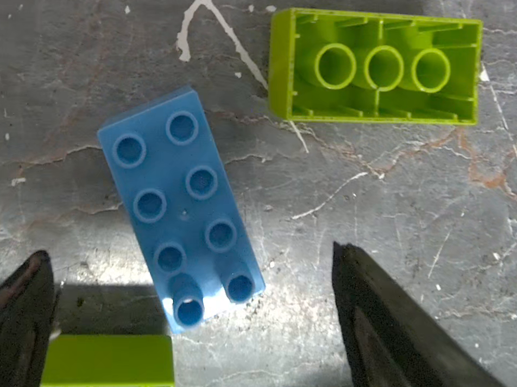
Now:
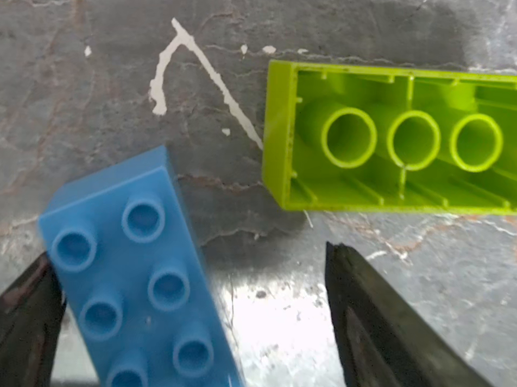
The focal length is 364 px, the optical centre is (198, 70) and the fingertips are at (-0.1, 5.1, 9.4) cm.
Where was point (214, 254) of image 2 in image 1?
[230, 174]
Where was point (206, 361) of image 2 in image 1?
[230, 240]
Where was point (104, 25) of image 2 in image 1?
out of view
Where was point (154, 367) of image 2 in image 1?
[189, 248]
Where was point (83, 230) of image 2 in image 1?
[136, 135]
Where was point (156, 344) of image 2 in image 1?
[190, 231]
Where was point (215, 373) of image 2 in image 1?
[236, 254]
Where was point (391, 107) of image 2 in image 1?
[367, 45]
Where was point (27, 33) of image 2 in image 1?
out of view
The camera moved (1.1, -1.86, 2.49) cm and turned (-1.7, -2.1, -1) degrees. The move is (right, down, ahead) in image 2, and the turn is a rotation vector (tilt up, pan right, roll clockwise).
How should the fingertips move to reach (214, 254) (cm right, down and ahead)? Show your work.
In image 1: (230, 174)
Lens distortion: small
Without the rotation = (230, 174) rotated by (1.7, 2.1, 1) degrees = (241, 163)
Disparity in y = 163 - 254 = -91 px
Pixels from centre = 163 - 70 = 93 px
Depth = (focal length · move down - pixels from centre · move ahead) / disparity = (364 · (-1.86) - 93 · 2.49) / (-91) = (-677.04 - 231.57) / (-91) = -908.61 / (-91) = 10.0 cm
Right of the camera ≈ 0.4 cm
Down from the camera ≈ 4.7 cm
Offset = (right, down, depth) - fingertips = (0.4, 4.7, 10.0) - (-0.1, 5.1, 9.4) = (0.5, -0.4, 0.6) cm
Would the fingertips close on that exact spot? maybe
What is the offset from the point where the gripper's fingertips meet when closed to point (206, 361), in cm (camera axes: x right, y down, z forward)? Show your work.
In image 1: (230, 240)
Lens distortion: small
Without the rotation = (230, 240) rotated by (1.7, 2.1, 1) degrees = (240, 228)
Disparity in y = 228 - 361 = -133 px
Pixels from centre = 228 - 70 = 158 px
Depth = (focal length · move down - pixels from centre · move ahead) / disparity = (364 · (-1.86) - 158 · 2.49) / (-133) = (-677.04 - 393.42) / (-133) = -1070.46 / (-133) = 8.0 cm
Right of the camera ≈ 0.2 cm
Down from the camera ≈ 6.0 cm
Offset = (right, down, depth) - fingertips = (0.2, 6.0, 8.0) - (-0.1, 5.1, 9.4) = (0.3, 0.9, -1.4) cm
Would the fingertips close on that exact spot? yes
